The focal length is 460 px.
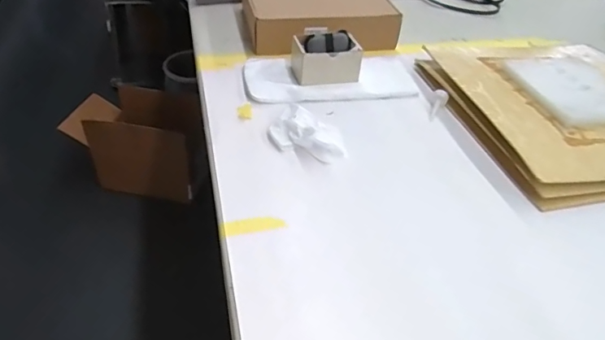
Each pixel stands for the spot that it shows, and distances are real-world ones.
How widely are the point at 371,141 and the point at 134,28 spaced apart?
1.77 metres

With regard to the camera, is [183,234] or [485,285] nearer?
[485,285]

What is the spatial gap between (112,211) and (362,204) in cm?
116.0

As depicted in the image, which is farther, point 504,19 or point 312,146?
point 504,19

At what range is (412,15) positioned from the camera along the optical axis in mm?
1215

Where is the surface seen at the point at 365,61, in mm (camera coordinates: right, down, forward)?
(131, -226, 950)

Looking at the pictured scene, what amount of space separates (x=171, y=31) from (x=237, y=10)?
1124 millimetres

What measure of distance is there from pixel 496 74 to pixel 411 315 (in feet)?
1.65

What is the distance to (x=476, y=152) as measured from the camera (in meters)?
0.76

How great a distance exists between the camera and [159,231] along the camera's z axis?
152.1 centimetres

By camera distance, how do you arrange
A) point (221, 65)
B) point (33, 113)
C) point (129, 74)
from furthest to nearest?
point (129, 74) → point (33, 113) → point (221, 65)

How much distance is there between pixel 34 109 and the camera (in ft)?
7.00

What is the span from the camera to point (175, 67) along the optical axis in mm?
1846

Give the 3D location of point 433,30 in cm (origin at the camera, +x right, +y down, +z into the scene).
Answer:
(33.6, -35.7, 116.7)

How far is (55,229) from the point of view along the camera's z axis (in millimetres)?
1554

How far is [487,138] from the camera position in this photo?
2.497 feet

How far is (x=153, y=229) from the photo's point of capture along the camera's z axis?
152.6 cm

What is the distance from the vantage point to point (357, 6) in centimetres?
108.9

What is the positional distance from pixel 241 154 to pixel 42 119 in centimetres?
171.8

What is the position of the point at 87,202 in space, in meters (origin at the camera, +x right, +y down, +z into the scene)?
(-0.757, 0.116, 1.604)

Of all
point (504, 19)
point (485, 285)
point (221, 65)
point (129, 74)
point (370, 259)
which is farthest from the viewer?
point (129, 74)

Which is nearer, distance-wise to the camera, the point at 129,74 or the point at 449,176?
the point at 449,176

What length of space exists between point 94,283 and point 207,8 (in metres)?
0.90
